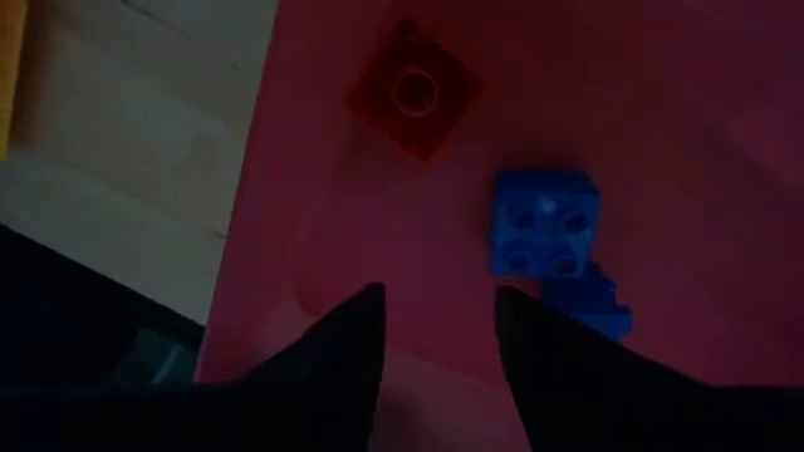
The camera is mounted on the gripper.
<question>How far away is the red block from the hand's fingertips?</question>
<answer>58 millimeters from the fingertips.</answer>
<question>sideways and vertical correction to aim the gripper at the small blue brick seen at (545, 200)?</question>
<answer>I'd say 33 millimeters to the right and 19 millimeters up.</answer>
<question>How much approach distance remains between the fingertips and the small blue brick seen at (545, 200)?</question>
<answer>Roughly 27 millimeters ahead of the tips.</answer>
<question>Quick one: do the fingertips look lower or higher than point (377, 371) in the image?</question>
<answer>In the image, the fingertips appear higher than point (377, 371).</answer>
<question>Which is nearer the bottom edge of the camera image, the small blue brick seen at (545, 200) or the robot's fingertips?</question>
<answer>The robot's fingertips are nearer the bottom of the camera image than the small blue brick seen at (545, 200).</answer>
